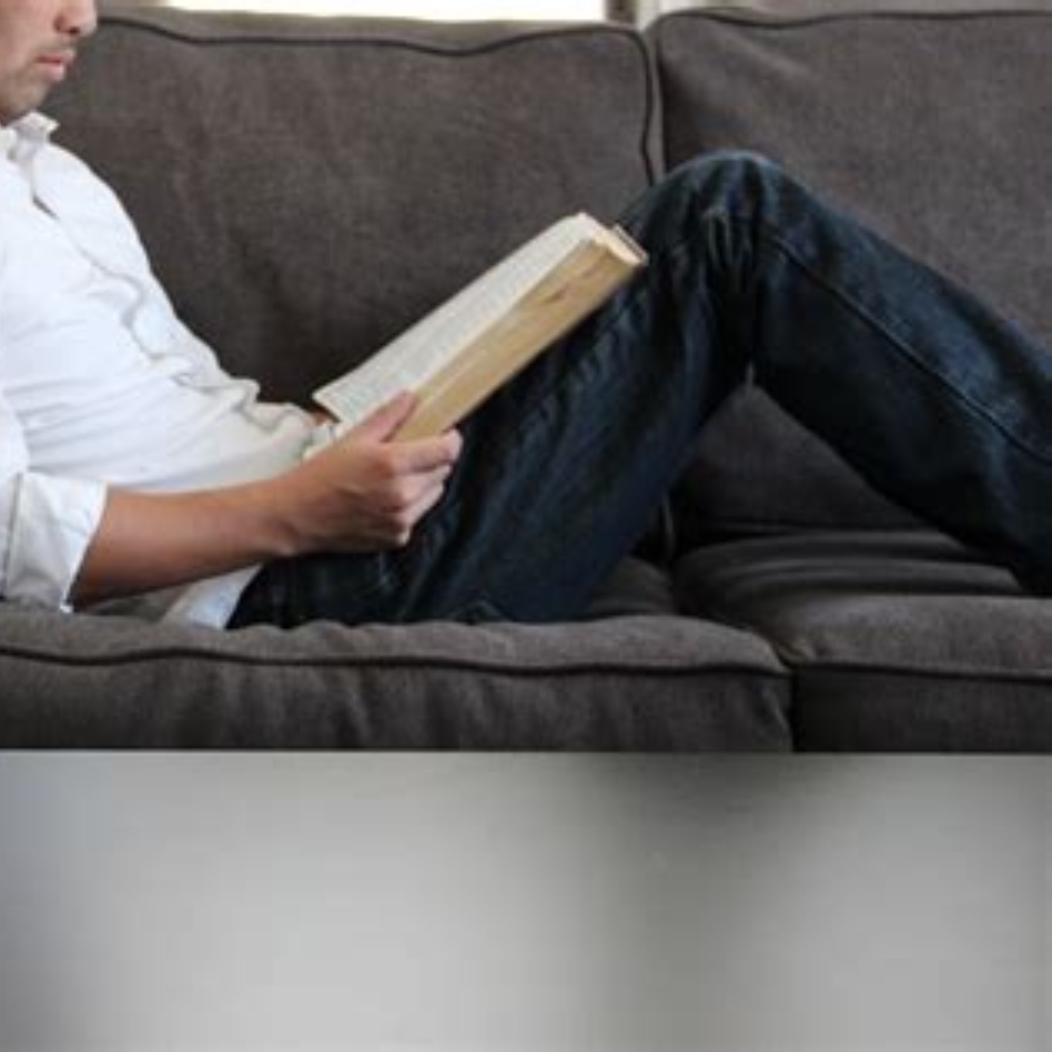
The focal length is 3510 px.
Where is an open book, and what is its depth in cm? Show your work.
Pixel: (491, 327)
Endpoints: (341, 424), (627, 238)
Size in pixels = √((627 − 341)² + (424 − 238)²) = 341 px
Physical size ≈ 26.7 cm
Distance from the camera = focal length × physical size / size in pixels = 3510 × 26.7 / 341 = 274.8 cm
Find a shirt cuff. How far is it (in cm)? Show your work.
Pixel: (51, 537)
Endpoints: (31, 600), (68, 481)
Size in pixels = √((68 − 31)² + (600 − 481)²) = 125 px
Physical size ≈ 9.4 cm
Distance from the camera = focal length × physical size / size in pixels = 3510 × 9.4 / 125 = 264.0 cm
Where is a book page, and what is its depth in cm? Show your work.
Pixel: (451, 324)
Endpoints: (334, 414), (594, 221)
Size in pixels = √((594 − 334)² + (414 − 221)²) = 324 px
Physical size ≈ 25.8 cm
Distance from the camera = focal length × physical size / size in pixels = 3510 × 25.8 / 324 = 279.5 cm
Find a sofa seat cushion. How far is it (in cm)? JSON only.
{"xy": [267, 684], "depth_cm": 251.2}
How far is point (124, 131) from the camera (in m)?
3.176
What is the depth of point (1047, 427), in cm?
278.3
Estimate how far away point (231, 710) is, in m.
2.502
